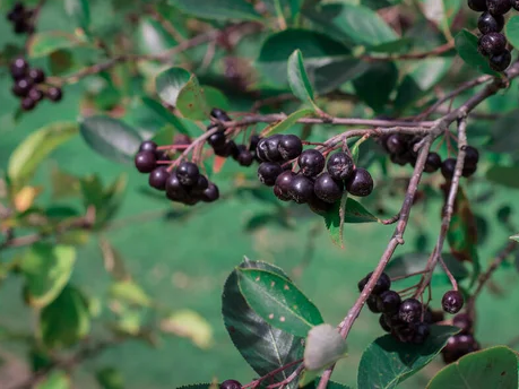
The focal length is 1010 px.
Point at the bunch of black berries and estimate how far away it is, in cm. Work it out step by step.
Position in the image: (398, 312)
Endpoints: (361, 279), (426, 337)
Size in pixels = √((426 − 361)² + (337 − 279)²) = 87 px
Real size ≈ 3.6 cm
Distance from the camera = focal length × real size ÷ size in pixels = 1010 × 3.6 ÷ 87 = 41.8 cm
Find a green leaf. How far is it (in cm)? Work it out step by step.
Position in the image: (257, 329)
Endpoints: (230, 274), (282, 379)
Size in pixels = √((282 − 230)² + (379 − 274)²) = 117 px
Real size ≈ 5.0 cm
Distance from the camera = focal length × real size ÷ size in pixels = 1010 × 5.0 ÷ 117 = 43.2 cm
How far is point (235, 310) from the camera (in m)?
0.433
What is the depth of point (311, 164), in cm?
39.3
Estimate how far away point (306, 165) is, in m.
0.393
